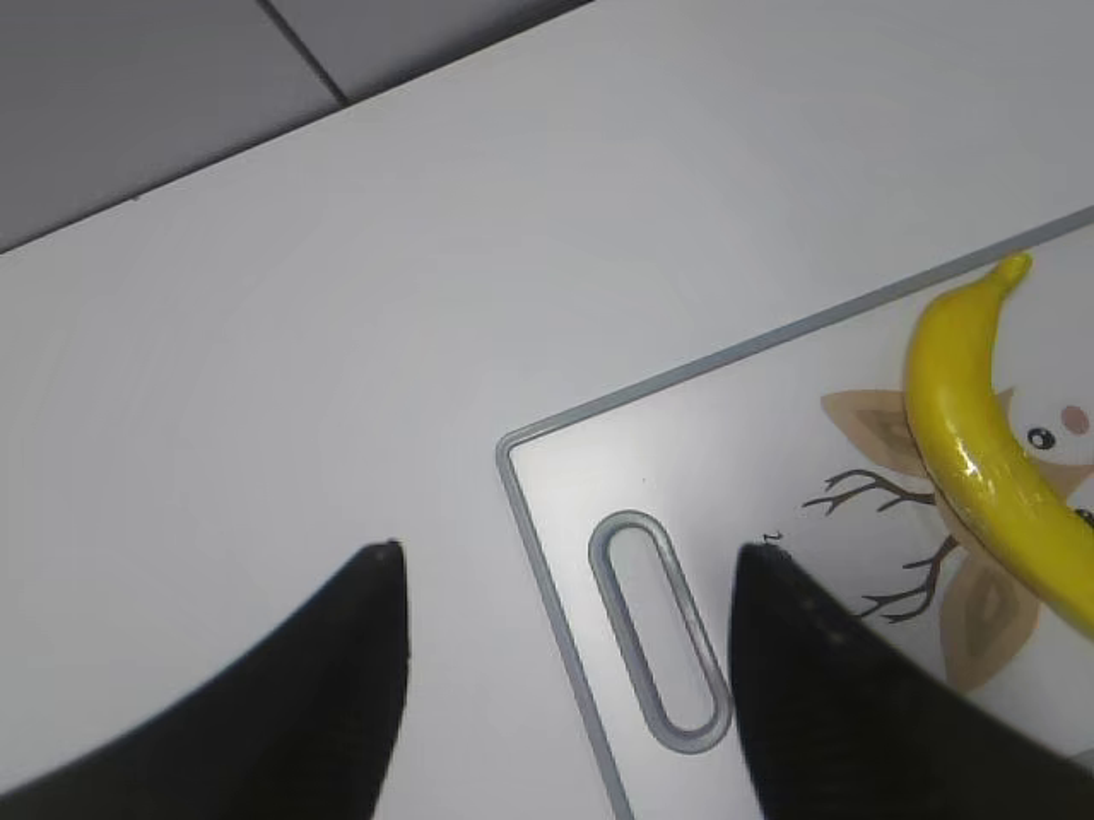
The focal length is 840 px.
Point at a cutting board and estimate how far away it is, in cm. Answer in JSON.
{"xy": [773, 439], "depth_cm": 39.5}
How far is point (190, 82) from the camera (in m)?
0.408
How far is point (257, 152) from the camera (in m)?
0.465
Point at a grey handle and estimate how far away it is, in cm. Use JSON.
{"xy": [689, 742], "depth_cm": 37.7}
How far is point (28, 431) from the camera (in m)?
0.457
